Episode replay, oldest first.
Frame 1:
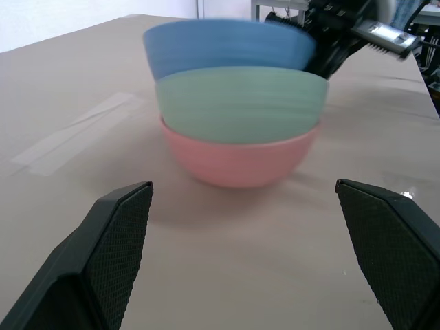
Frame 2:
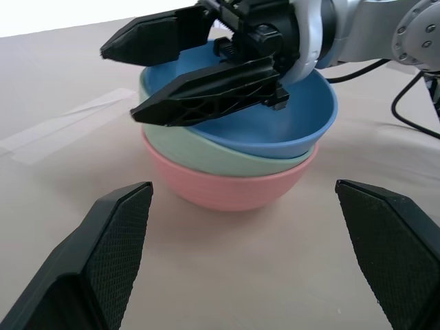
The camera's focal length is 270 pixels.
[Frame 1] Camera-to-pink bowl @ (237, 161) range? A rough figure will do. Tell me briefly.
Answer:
About 19 centimetres from the camera.
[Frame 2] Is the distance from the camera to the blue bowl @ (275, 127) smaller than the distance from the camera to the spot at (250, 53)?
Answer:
No.
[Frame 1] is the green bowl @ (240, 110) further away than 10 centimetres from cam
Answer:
Yes.
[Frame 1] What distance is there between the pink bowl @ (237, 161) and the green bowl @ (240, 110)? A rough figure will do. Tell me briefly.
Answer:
4 centimetres or so.
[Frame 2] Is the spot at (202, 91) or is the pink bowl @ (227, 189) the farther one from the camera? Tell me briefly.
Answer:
The pink bowl @ (227, 189) lies farther out.
